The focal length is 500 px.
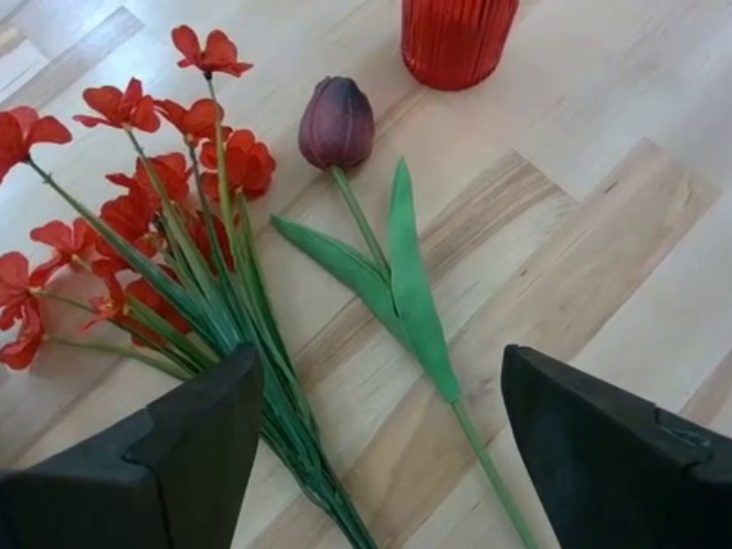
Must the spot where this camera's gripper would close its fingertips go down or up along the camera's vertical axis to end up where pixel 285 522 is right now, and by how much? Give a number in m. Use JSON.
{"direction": "down", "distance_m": 0.083}

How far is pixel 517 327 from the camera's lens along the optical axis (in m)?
0.222

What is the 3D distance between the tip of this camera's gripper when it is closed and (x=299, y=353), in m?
0.118

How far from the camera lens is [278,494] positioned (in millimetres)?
205

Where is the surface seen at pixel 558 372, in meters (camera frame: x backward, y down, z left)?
(-0.091, 0.018, -0.035)

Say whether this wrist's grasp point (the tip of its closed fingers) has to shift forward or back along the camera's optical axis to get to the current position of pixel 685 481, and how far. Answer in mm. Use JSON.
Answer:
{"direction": "back", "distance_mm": 51}

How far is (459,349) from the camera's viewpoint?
220mm

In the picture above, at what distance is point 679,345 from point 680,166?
0.085m

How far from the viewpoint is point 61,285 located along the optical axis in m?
0.230

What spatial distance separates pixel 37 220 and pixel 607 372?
282mm

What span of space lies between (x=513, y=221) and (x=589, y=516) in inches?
6.82

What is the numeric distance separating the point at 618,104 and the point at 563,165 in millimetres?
44

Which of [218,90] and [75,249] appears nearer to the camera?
[75,249]

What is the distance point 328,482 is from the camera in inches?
7.79

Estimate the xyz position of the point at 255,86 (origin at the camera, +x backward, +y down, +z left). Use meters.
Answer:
(-0.260, -0.100, 0.059)

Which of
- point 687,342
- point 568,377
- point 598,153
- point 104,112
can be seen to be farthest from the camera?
point 598,153

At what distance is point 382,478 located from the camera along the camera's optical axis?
207 millimetres

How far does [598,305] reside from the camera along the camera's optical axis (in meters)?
0.224

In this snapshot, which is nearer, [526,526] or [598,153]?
[526,526]

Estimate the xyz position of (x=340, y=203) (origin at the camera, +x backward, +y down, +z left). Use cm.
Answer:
(-24.1, -3.4, 1.3)

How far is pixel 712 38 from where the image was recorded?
0.258m

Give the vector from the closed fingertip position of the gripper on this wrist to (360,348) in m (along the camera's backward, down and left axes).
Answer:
(-0.112, 0.013, 0.007)

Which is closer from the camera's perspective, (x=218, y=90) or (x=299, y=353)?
(x=299, y=353)

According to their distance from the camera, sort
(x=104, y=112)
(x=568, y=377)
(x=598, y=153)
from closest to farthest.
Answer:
(x=568, y=377) → (x=104, y=112) → (x=598, y=153)

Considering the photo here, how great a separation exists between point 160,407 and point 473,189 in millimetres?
196

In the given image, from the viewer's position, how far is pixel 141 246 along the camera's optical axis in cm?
20.7

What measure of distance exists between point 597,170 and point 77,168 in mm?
261
